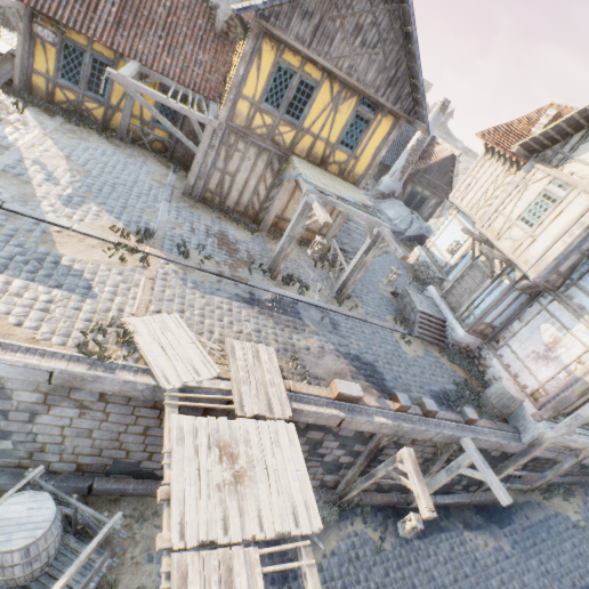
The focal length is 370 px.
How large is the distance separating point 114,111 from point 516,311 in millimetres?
16867

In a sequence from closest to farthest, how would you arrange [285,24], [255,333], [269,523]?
[269,523] → [255,333] → [285,24]

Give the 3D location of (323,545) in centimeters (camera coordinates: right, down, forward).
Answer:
(77, 657, 942)

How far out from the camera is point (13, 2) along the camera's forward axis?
11507 millimetres

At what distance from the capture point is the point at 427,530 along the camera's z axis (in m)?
11.2

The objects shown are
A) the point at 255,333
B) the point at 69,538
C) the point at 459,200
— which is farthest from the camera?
the point at 459,200

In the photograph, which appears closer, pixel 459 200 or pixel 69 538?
pixel 69 538

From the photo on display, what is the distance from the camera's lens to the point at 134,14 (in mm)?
13234

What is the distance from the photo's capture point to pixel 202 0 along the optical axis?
14203 mm

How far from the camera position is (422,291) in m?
17.7

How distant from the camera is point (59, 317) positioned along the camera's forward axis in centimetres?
706

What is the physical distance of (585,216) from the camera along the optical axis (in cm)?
1103

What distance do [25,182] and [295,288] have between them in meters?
7.95

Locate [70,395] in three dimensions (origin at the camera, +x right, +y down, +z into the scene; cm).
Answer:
(-412, 187, 679)

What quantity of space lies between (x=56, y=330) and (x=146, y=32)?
12.0 metres

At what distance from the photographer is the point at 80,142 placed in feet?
42.6

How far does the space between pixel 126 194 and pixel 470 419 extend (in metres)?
12.6

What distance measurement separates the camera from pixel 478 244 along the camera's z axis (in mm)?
14301

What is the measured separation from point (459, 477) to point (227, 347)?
9.26 meters

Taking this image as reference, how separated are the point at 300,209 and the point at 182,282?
4.17 meters

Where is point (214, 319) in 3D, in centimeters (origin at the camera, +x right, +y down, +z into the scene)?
(-199, 62, 912)

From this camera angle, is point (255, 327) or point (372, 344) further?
point (372, 344)

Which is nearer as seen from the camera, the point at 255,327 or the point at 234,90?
the point at 255,327
